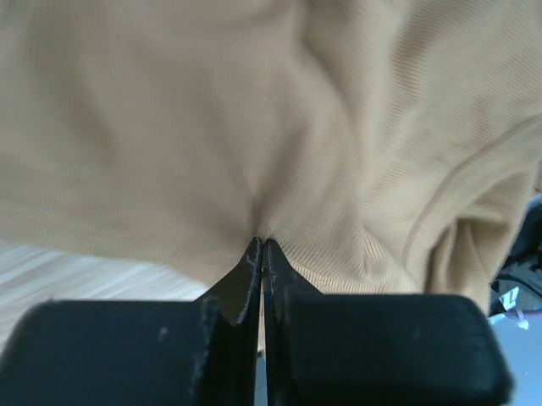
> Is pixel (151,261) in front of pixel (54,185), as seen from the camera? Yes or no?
no
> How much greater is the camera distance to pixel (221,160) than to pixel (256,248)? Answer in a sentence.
The additional distance from the camera to pixel (221,160), beyond pixel (256,248), is 2.0 cm.
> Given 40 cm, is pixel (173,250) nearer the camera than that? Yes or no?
yes
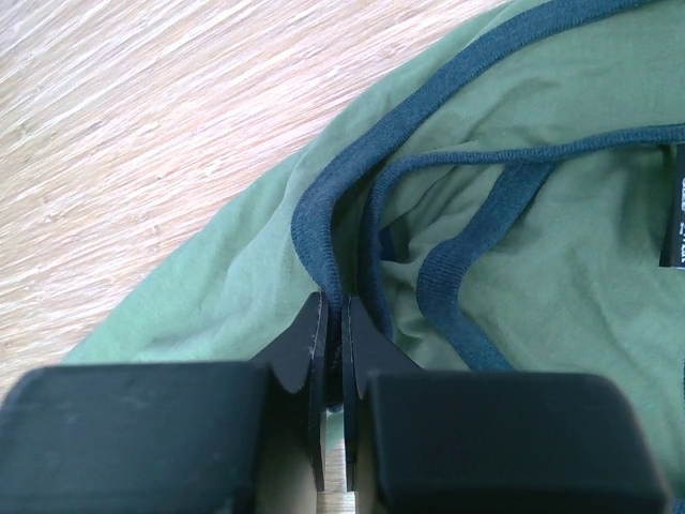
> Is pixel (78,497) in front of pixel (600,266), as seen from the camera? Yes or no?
yes
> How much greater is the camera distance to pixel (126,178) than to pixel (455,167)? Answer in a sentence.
The additional distance from the camera to pixel (126,178), beyond pixel (455,167), is 9.8 cm.
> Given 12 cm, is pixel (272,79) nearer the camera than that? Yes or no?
no
